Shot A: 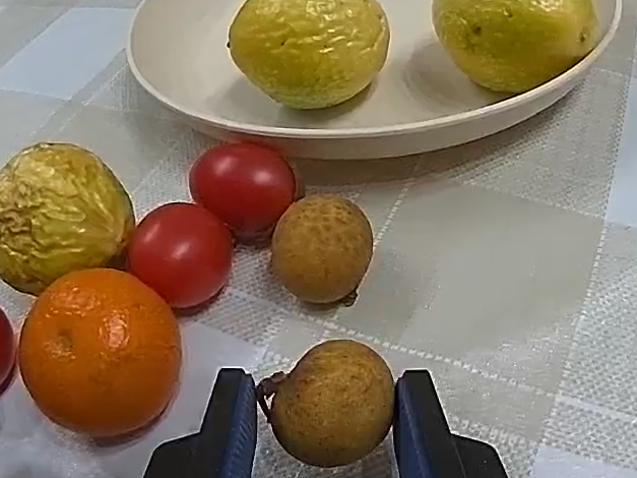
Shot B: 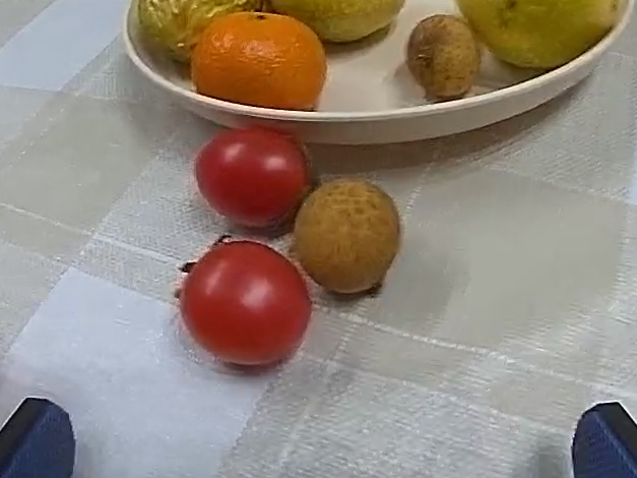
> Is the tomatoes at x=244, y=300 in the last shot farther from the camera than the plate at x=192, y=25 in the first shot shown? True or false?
False.
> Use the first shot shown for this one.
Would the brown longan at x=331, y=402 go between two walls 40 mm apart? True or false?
True.
